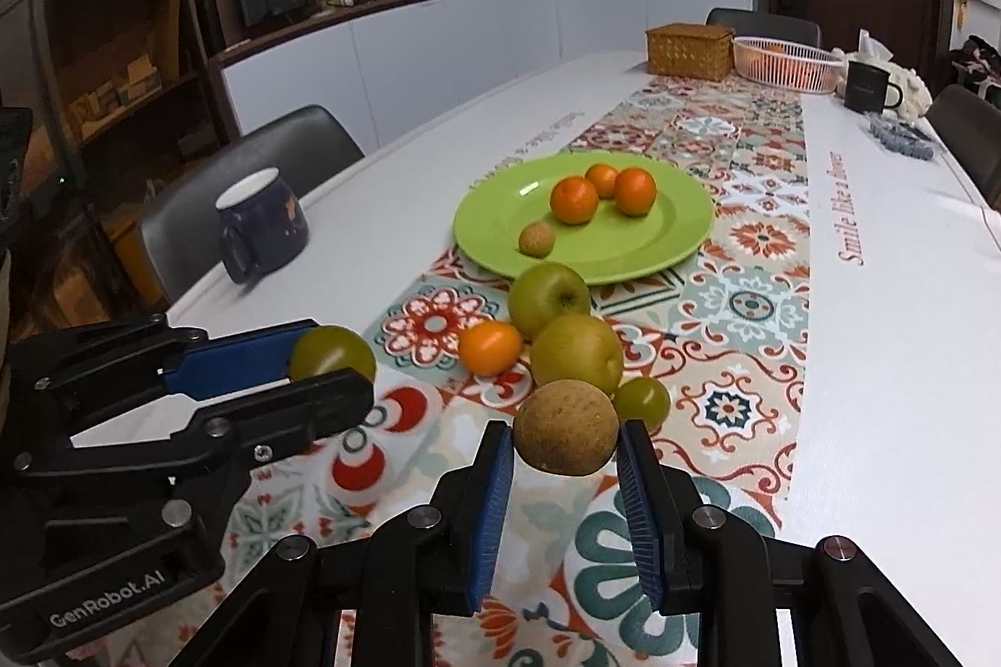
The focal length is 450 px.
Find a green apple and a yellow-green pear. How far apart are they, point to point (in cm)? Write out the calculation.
Green apple: pixel (550, 298), depth ≈ 25.6 cm
Yellow-green pear: pixel (579, 351), depth ≈ 22.0 cm
Gap across the image ≈ 3.1 cm
Depth gap = 25.6 - 22.0 = 3.6 cm
Straight-line distance = √(gap across the image² + depth gap²) = √(3.1² + 3.6²) = 4.8 cm
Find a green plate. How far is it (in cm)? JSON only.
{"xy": [675, 235], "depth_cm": 34.0}
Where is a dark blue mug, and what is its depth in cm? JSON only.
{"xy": [262, 224], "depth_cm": 35.6}
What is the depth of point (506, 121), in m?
0.644
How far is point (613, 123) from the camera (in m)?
0.592
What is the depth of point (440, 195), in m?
0.466
